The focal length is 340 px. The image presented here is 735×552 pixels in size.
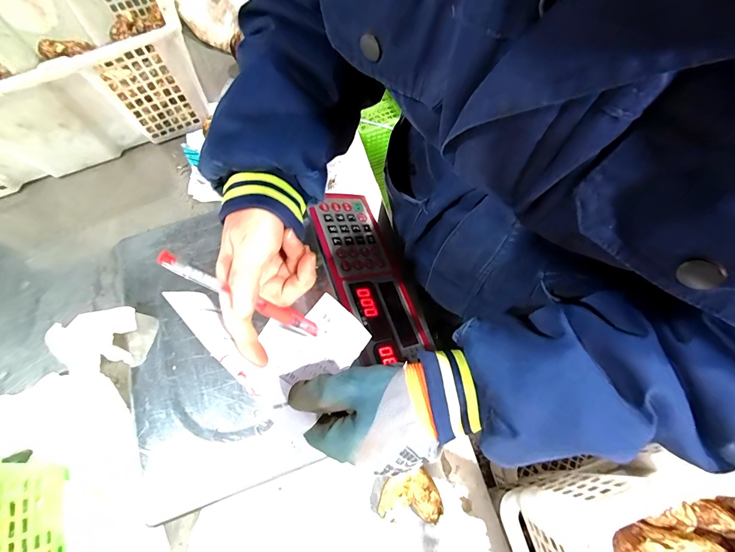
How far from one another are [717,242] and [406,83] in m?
0.156

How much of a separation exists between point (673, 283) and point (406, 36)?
0.168 meters

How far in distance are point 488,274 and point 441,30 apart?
226 mm

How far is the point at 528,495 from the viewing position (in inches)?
12.95

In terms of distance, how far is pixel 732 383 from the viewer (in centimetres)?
18.1

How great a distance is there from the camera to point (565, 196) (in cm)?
15.1

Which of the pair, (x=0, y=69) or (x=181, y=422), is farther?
(x=0, y=69)

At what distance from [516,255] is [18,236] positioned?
2.281ft

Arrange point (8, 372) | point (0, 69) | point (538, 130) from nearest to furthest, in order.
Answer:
point (538, 130) < point (8, 372) < point (0, 69)

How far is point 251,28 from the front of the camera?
29.6cm

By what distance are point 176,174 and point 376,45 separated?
0.485m

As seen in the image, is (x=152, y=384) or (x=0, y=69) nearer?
(x=152, y=384)

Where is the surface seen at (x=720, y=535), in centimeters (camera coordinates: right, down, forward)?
(33.4, 24.5, 31.8)

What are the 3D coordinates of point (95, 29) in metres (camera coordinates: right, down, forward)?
(-0.495, -0.447, 0.611)

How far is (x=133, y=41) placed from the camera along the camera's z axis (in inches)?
16.59

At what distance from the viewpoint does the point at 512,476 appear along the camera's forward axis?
1.652ft

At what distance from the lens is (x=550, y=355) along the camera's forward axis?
20.6 centimetres

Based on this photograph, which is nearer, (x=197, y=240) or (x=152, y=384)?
(x=152, y=384)

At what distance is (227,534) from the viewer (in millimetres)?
368

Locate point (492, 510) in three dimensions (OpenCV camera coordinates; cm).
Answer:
(14.2, 26.6, 38.3)

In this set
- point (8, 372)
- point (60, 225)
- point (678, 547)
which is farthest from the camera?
point (60, 225)

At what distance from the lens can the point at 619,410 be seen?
0.194 metres

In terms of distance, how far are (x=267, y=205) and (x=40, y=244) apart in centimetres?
48.1
